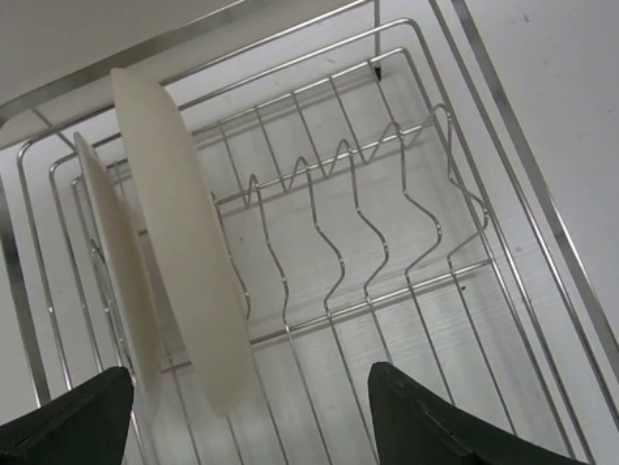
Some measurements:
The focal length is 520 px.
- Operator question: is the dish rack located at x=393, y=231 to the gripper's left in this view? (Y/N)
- N.
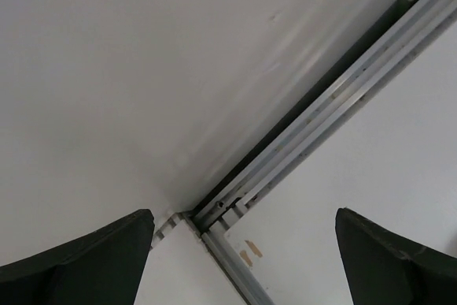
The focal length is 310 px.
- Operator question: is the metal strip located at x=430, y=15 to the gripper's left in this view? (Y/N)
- N.
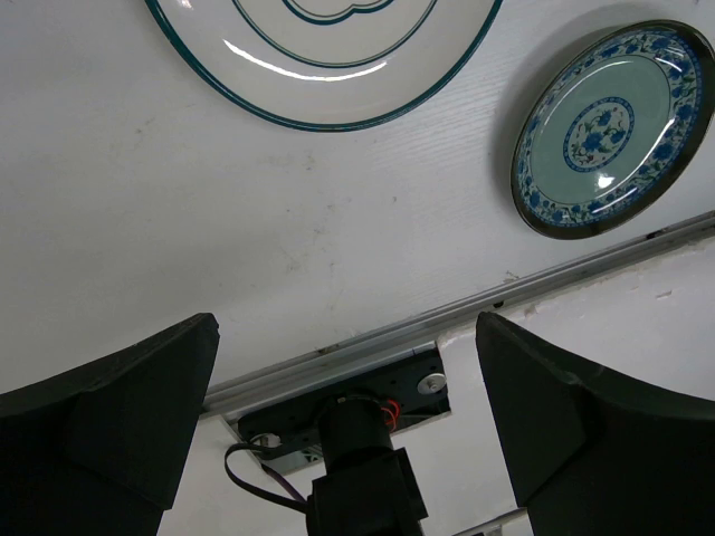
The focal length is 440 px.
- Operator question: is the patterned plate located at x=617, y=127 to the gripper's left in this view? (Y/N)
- N.
